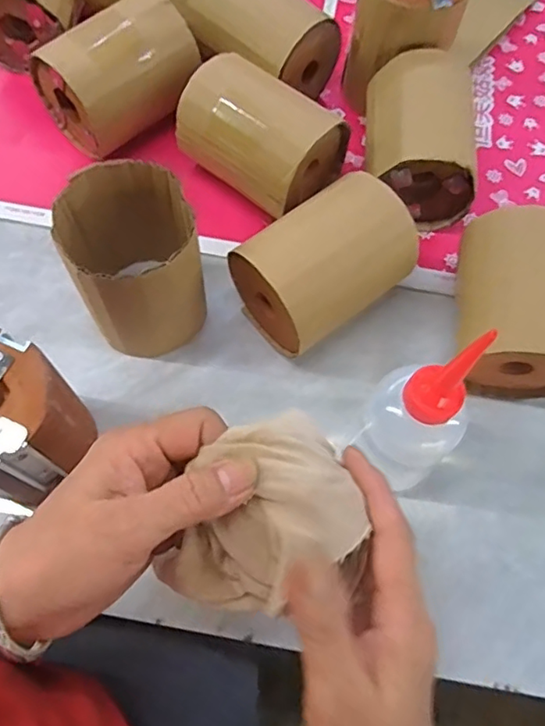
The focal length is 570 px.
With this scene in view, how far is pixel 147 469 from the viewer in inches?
9.70

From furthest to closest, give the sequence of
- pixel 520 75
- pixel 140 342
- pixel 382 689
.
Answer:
1. pixel 520 75
2. pixel 140 342
3. pixel 382 689

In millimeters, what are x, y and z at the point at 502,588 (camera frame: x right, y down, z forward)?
(149, 146, 369)

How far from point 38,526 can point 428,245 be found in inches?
14.41

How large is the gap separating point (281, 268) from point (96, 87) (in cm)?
20.8

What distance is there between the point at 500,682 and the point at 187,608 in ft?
0.65

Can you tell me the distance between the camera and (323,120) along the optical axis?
15.89 inches

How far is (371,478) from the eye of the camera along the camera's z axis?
0.854 feet

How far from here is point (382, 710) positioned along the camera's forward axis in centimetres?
21.2

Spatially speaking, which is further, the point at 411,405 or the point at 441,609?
the point at 441,609

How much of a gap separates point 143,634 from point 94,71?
42.0cm

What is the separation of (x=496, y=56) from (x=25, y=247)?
19.05 inches

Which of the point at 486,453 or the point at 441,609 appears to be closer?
the point at 441,609

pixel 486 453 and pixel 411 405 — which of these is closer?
pixel 411 405

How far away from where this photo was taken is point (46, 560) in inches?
8.55

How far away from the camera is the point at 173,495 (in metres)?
0.23

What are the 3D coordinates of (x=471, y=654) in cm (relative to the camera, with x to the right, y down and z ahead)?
(12.3, 18.0, 35.1)

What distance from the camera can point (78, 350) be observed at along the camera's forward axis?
417 mm

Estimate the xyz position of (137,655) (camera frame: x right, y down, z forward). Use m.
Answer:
(-0.099, 0.214, 0.415)

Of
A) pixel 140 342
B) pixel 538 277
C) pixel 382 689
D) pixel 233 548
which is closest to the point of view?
pixel 382 689

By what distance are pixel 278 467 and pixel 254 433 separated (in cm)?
1.9

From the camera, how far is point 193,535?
25.5cm

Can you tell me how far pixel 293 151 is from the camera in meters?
0.40
